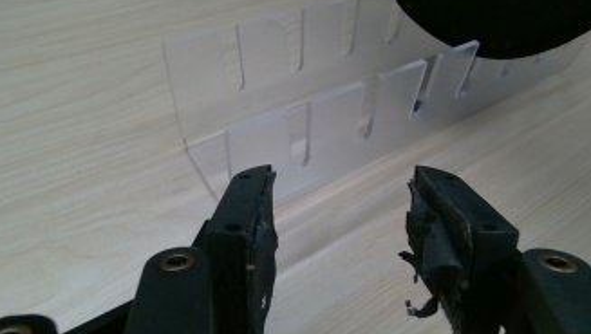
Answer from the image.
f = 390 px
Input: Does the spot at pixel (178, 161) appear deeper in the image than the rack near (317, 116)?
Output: Yes.
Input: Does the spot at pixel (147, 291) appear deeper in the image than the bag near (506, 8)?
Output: No.
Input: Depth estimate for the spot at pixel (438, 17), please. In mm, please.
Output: Approx. 224 mm.
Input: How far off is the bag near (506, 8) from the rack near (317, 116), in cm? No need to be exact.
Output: Approx. 12 cm.
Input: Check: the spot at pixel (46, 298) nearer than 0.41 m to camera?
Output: Yes.
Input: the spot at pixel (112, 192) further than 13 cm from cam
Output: Yes.
